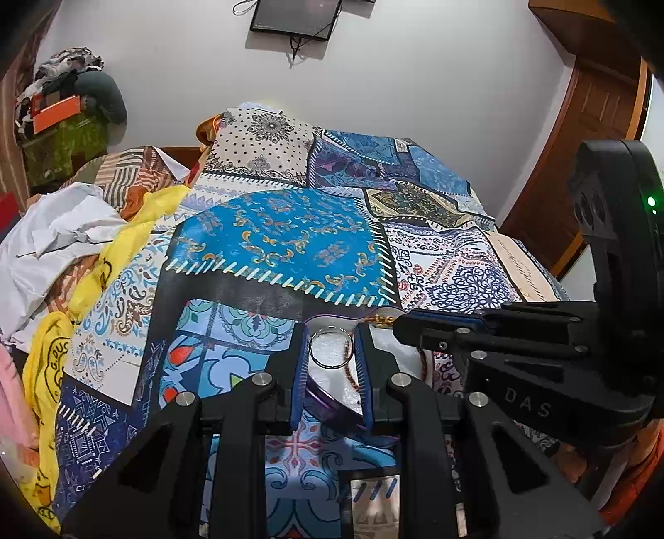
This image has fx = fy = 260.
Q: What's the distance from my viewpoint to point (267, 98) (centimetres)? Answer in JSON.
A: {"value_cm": 111.3}
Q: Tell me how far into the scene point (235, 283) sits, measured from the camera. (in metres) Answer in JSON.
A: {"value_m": 0.195}
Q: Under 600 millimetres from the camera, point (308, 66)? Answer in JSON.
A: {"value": false}
